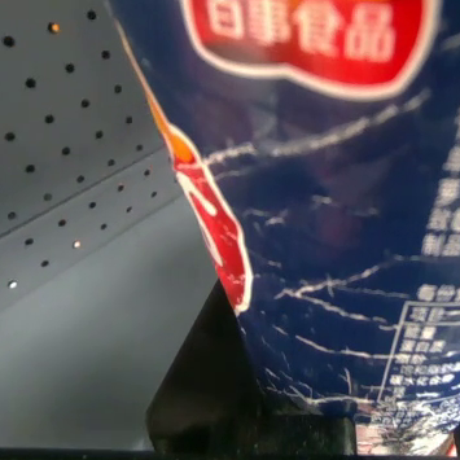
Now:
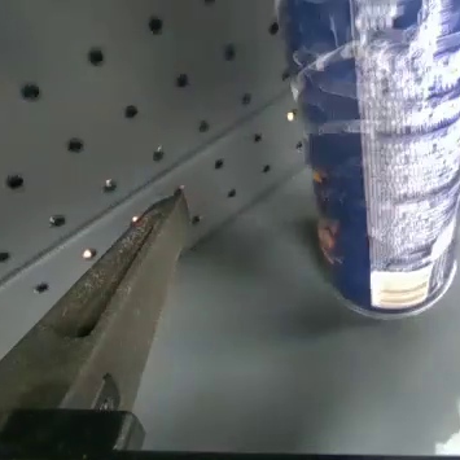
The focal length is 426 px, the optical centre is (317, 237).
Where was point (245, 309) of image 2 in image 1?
[165, 259]
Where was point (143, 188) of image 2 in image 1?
[99, 182]
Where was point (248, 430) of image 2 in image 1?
[169, 319]
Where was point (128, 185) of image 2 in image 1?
[91, 179]
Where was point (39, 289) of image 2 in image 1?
[26, 244]
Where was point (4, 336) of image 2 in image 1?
out of view
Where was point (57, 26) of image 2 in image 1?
[69, 86]
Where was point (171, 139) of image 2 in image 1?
[120, 153]
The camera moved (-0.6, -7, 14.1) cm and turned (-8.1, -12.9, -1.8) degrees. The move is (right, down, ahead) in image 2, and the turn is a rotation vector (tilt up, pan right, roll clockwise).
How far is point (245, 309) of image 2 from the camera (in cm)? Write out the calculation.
Same point in image 1: (165, 259)
Lens distortion: small
Without the rotation = (165, 259) rotated by (8.1, 12.9, 1.8) degrees = (267, 196)
Parallax in y = 196 - 309 = -113 px
Pixels from centre = 196 - 237 = -41 px
Depth = (focal length × move down - pixels from centre × move ahead) / parallax = (426 × (-7) - (-41) × 14.1) / (-113) = (-2982 - (-578.1)) / (-113) = -2403.9 / (-113) = 21.3 cm
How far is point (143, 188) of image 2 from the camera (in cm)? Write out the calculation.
Same point in image 1: (99, 182)
Lens distortion: small
Without the rotation = (99, 182) rotated by (8.1, 12.9, 1.8) degrees = (208, 121)
Parallax in y = 121 - 188 = -67 px
Pixels from centre = 121 - 237 = -116 px
Depth = (focal length × move down - pixels from centre × move ahead) / parallax = (426 × (-7) - (-116) × 14.1) / (-67) = (-2982 - (-1635.6)) / (-67) = -1346.4 / (-67) = 20.1 cm
